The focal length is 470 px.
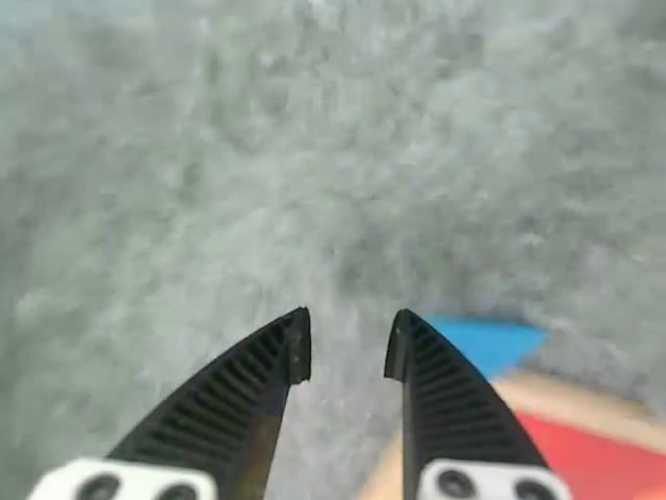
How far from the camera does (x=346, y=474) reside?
0.175 meters

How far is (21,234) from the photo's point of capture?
125mm

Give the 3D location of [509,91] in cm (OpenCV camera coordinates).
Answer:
(3.8, -3.7, 10.9)

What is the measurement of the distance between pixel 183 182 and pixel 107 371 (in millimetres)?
76

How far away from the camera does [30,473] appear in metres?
0.180

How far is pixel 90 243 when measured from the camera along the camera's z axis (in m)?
0.126

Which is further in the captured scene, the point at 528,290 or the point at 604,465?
the point at 604,465

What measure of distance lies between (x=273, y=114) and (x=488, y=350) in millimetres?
90

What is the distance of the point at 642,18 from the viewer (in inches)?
4.00

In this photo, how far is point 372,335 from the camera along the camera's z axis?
144mm

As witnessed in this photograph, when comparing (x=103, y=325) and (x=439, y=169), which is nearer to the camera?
(x=439, y=169)

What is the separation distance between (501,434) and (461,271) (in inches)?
2.17

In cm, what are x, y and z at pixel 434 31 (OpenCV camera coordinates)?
(2.0, -4.8, 10.4)

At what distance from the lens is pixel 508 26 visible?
10.3 cm

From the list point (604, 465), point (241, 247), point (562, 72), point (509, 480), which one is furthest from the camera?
point (604, 465)

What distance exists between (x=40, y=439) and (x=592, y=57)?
0.690 feet

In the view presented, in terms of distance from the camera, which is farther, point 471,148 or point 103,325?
point 103,325

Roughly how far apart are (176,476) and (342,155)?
3.04 inches

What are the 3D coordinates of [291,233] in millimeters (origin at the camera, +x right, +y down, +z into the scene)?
(-14, -5, 128)

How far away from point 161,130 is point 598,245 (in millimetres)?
116

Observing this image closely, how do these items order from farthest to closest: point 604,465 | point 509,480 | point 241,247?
point 604,465
point 241,247
point 509,480

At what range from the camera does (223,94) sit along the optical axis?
0.364 ft

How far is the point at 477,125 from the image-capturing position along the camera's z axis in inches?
4.43
